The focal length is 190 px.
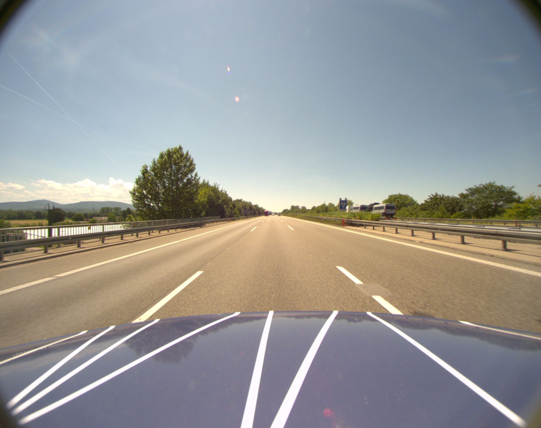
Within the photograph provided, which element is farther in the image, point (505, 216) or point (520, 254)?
point (505, 216)

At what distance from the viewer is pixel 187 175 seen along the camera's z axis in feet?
85.5

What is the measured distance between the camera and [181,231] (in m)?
19.0

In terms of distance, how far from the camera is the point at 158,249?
9590 mm

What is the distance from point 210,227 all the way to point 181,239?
34.7 feet

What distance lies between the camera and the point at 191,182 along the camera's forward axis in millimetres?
25902

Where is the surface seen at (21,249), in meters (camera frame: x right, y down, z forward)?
(-9.18, 1.23, 6.97)

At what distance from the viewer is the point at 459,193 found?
114 ft

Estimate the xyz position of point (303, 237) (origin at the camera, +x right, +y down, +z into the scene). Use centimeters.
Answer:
(206, 139, 1212)

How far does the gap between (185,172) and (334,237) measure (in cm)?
2135

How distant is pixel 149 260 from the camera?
724 cm

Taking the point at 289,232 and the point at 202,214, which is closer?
the point at 289,232

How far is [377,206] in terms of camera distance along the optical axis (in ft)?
123

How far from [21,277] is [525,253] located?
51.0 ft

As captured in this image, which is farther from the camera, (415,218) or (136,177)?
(415,218)

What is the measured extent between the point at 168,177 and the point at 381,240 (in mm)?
24037

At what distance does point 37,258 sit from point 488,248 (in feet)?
56.7

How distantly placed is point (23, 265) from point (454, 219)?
158 feet

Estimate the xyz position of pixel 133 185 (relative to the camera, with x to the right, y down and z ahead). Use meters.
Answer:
(-17.41, -3.90, 23.95)

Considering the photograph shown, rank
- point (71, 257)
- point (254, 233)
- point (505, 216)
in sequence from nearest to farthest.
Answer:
point (71, 257) → point (254, 233) → point (505, 216)

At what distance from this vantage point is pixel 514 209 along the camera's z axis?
25.4m

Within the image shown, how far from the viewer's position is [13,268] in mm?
6378

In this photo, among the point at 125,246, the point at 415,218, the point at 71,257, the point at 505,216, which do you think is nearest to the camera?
the point at 71,257
